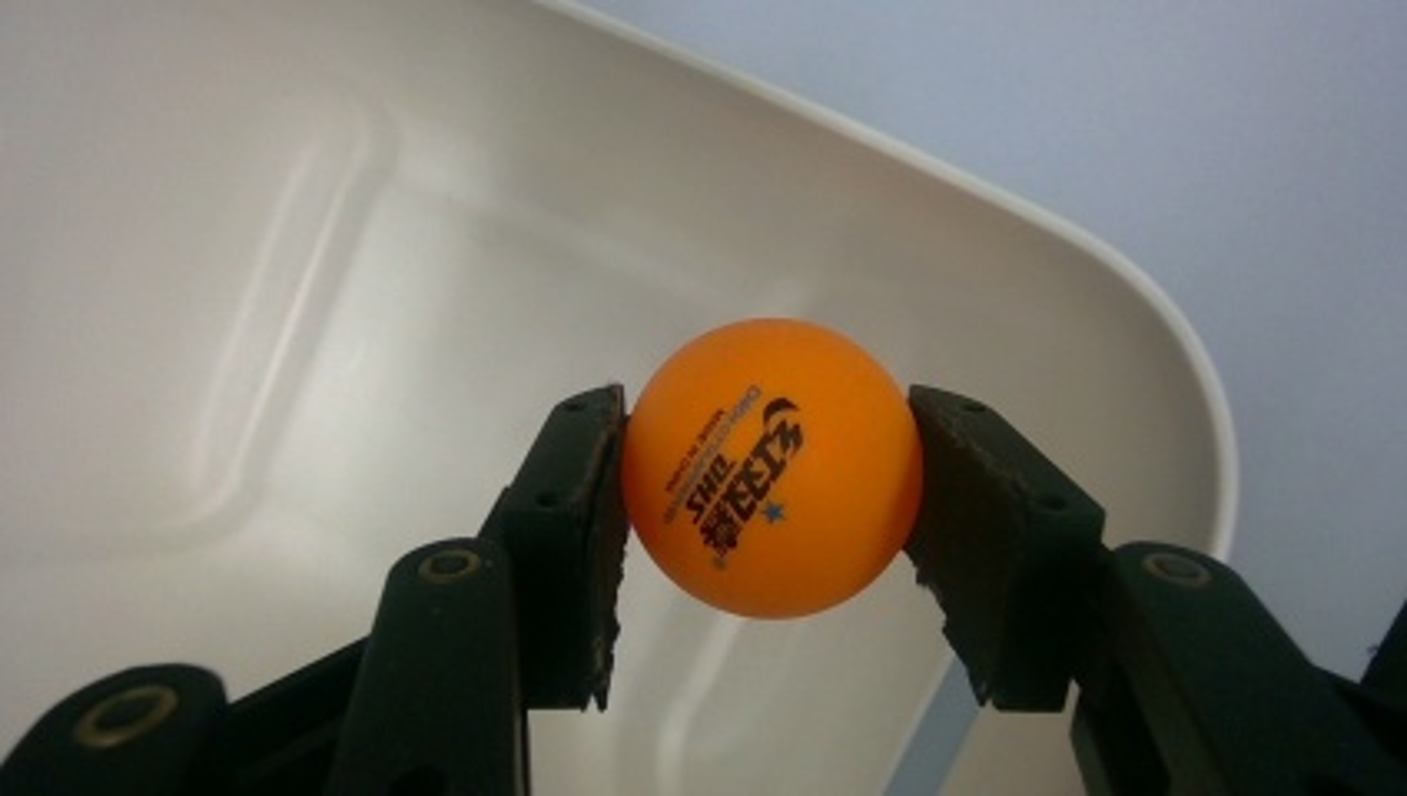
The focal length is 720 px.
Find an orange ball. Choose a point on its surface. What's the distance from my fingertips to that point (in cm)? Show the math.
Where the fingertips would meet: at (765, 446), depth ≈ 11.4 cm
Orange ball: at (774, 456), depth ≈ 8.3 cm
Ahead = object depth - fingertip depth = 8.3 - 11.4 = -3.1 cm
Right of the fingertips ≈ -0.1 cm
Down from the fingertips ≈ -0.1 cm
Total distance = √(ahead² + right² + down²) = √((-3.1)² + (-0.1)² + (-0.1)²) = 3.1 cm
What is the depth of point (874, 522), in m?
0.087
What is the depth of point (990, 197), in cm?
23.0
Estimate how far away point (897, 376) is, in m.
0.237
